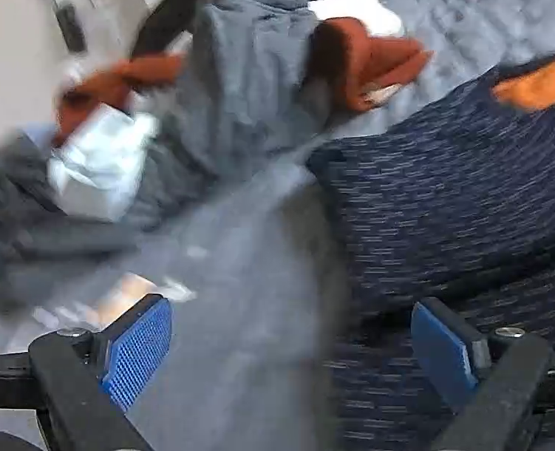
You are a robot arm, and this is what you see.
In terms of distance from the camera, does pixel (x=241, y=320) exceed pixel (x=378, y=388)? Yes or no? Yes
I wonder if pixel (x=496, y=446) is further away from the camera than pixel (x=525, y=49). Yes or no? No
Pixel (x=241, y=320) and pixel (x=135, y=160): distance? 9.3 inches
